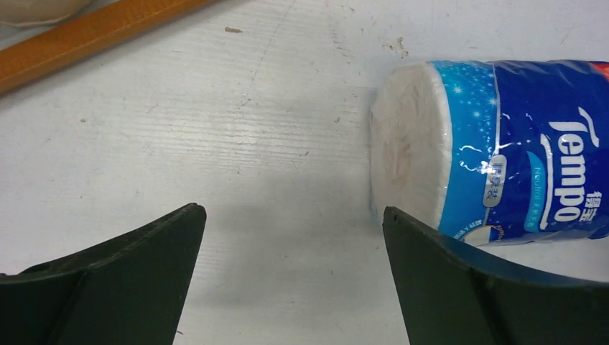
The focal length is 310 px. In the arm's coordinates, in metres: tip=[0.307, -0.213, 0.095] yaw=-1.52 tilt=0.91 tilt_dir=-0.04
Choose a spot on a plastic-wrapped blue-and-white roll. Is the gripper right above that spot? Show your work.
Plastic-wrapped blue-and-white roll: at (489, 129)
Spot straight below the gripper: (284, 201)
Offset right in the picture ≈ 0.085 m
Offset up in the picture ≈ 0.038 m
Picture right, in the arm's axes = (cos(yaw), sin(yaw)) = (cos(-1.52), sin(-1.52)) = (0.051, -0.999)
Picture up, in the arm's axes = (-sin(yaw), cos(yaw)) = (0.999, 0.051)
Move = offset right × picture right + offset up × picture up = 0.085 × (0.051, -0.999) + 0.038 × (0.999, 0.051) = (0.042, -0.083) m
New position = tip + move = (0.307, -0.213) + (0.042, -0.083) = (0.349, -0.296) m
Distance to move = √(0.042² + (-0.083)²) = 0.093 m
Lined up (within 0.02 m)? 0.093 ≥ 0.02, so no
